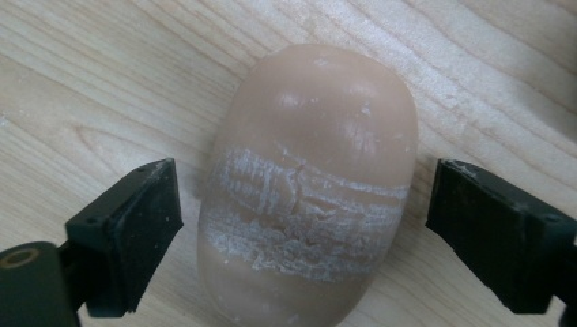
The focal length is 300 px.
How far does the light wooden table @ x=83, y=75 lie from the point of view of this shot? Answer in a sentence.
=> The light wooden table @ x=83, y=75 has a depth from the camera of 9.9cm.
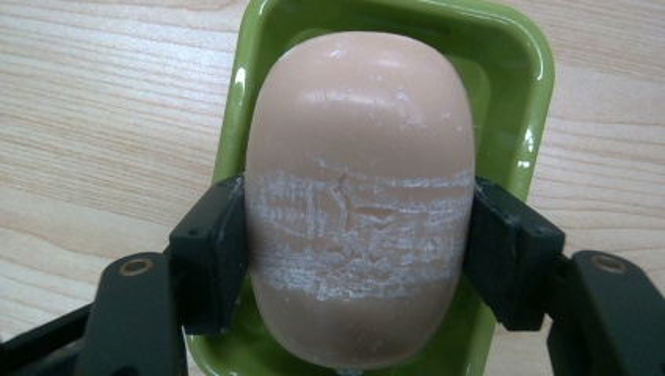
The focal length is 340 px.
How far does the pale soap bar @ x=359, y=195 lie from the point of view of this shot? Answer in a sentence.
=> The pale soap bar @ x=359, y=195 has a depth from the camera of 6.8cm.
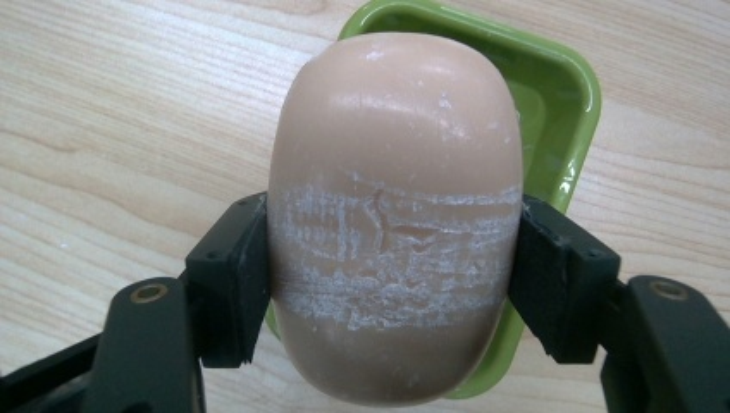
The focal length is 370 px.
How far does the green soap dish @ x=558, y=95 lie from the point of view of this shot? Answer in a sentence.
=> The green soap dish @ x=558, y=95 has a depth from the camera of 13.9cm.
